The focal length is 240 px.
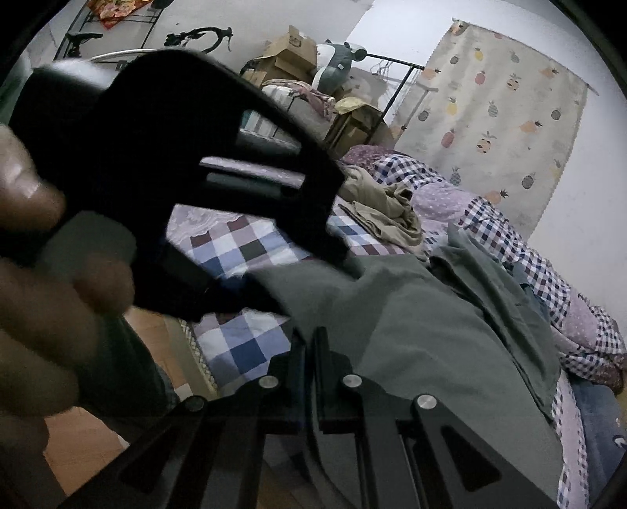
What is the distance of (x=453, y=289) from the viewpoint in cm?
34.7

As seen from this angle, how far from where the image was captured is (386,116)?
4.705ft

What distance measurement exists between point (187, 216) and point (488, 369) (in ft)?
1.33

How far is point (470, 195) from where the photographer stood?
2.812 feet

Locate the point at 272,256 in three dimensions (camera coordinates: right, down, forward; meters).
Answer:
(-0.037, -0.016, 0.243)

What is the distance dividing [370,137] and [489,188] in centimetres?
85.4

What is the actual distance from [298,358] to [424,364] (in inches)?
5.23

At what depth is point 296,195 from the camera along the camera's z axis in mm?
96

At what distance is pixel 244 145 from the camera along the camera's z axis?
0.233 feet

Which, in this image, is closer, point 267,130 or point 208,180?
point 208,180

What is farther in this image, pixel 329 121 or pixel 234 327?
pixel 329 121

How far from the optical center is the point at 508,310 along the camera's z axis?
0.32 metres

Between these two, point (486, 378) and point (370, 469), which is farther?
point (486, 378)

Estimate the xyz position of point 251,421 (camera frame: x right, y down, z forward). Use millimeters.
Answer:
(-18, 46, 63)

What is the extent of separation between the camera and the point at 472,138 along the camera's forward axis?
1.06 meters

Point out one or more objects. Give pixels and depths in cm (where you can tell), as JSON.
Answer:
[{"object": "pineapple-print curtain", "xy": [498, 102]}, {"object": "crumpled tan garment", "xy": [387, 211], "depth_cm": 44.5}, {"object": "grey-green garment", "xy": [423, 336], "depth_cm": 21.1}]

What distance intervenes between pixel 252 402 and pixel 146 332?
662 millimetres

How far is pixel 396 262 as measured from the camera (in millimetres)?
303
